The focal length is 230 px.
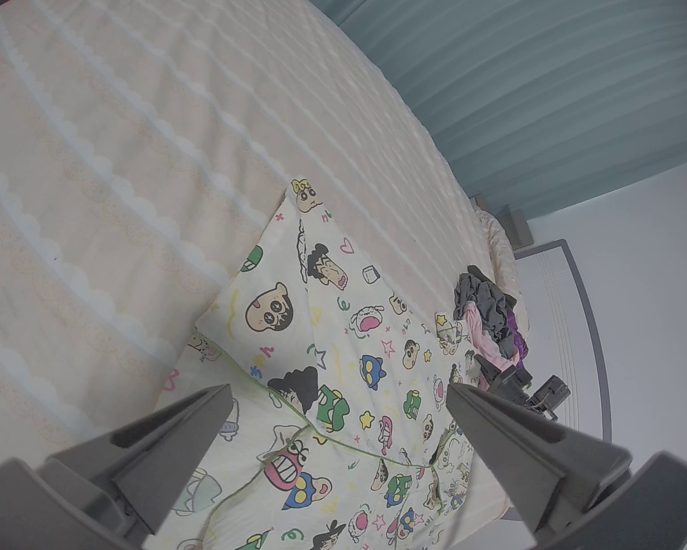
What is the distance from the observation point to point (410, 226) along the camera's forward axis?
48.5 centimetres

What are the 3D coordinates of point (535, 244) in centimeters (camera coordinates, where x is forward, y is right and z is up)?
(130.6, 129.6, 20.8)

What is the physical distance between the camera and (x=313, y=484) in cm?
17.7

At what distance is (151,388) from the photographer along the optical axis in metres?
0.126

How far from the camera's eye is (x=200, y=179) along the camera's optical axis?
19.2 centimetres

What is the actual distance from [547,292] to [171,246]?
158.9 cm

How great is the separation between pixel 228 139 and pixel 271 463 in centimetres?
32.7

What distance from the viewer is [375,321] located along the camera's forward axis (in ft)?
1.012

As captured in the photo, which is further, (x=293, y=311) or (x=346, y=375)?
(x=346, y=375)

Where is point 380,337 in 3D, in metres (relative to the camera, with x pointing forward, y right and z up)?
(0.310, 0.050, -0.084)

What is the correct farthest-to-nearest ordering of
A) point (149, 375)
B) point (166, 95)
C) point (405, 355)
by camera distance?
point (405, 355), point (166, 95), point (149, 375)

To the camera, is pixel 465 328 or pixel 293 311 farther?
pixel 465 328

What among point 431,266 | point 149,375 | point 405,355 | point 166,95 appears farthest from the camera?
point 431,266

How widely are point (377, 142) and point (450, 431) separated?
2.107ft

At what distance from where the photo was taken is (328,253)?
11.12 inches

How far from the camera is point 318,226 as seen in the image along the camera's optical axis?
282mm

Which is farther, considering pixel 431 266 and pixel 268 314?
pixel 431 266

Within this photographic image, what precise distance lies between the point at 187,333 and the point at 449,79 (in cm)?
147.9

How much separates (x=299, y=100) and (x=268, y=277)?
321mm

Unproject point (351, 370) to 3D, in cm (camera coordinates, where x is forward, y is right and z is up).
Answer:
(25.4, 0.9, -10.9)

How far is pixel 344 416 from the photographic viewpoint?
0.748 feet

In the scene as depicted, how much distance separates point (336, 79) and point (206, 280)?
1.869 ft

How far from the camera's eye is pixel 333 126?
38.5 centimetres
